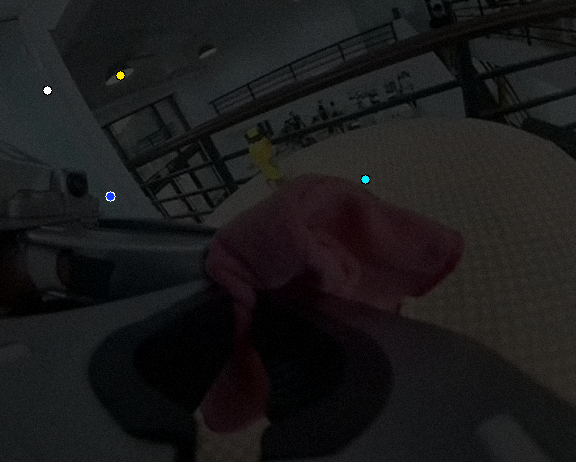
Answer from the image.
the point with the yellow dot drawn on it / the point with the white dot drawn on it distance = 273 cm
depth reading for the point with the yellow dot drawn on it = 273 cm
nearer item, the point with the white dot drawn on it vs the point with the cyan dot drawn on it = the point with the cyan dot drawn on it
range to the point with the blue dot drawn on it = 150 cm
